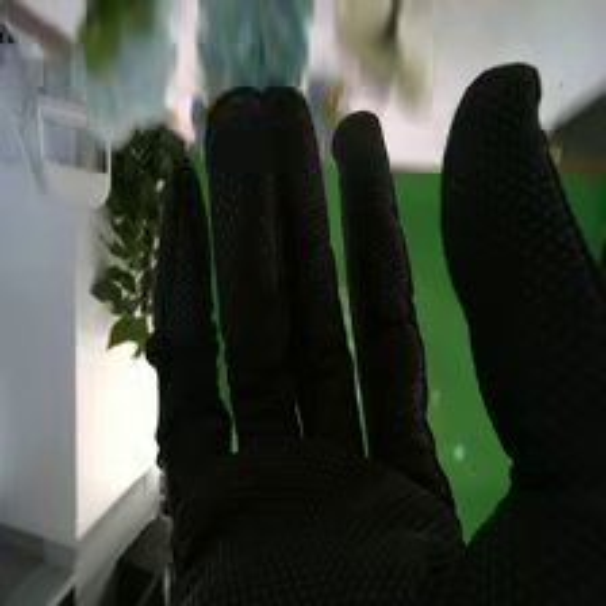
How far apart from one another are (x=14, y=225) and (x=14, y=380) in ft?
2.30

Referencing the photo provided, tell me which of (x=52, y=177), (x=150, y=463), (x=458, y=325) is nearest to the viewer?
(x=458, y=325)

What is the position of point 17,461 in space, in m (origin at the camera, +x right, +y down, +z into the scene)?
(-2.371, 0.743, 2.496)

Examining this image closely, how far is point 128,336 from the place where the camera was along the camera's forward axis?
8.360 feet

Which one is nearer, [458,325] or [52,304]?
[458,325]

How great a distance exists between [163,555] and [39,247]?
1823mm

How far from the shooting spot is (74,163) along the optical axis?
7.563 ft

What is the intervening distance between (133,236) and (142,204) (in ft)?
0.60

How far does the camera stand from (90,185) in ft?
7.69

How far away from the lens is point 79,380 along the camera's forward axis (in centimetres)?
243.2

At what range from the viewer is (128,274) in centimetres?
263.3

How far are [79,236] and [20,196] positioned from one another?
1.537 feet

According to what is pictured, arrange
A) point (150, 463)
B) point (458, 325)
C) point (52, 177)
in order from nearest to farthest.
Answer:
point (458, 325) → point (52, 177) → point (150, 463)

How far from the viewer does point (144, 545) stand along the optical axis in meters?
2.96

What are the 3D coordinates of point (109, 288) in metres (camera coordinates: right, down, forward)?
(-1.665, -0.060, 2.573)

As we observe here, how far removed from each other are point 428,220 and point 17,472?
328.7 cm

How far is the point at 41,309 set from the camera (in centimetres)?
241.1

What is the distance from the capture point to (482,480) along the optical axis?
1.27 metres

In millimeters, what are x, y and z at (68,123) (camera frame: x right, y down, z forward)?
(-1734, -732, 2215)

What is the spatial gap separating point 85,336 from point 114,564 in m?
1.25

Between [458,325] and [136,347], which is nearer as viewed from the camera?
[458,325]

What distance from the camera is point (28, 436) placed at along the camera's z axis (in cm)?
247.6

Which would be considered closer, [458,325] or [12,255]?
[458,325]
